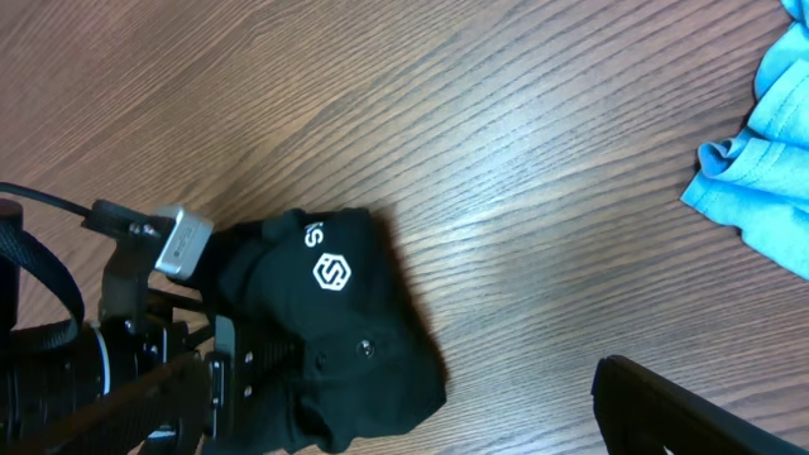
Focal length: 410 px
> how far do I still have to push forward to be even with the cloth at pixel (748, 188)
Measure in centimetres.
14.7
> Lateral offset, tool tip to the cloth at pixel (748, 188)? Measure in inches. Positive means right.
7.7
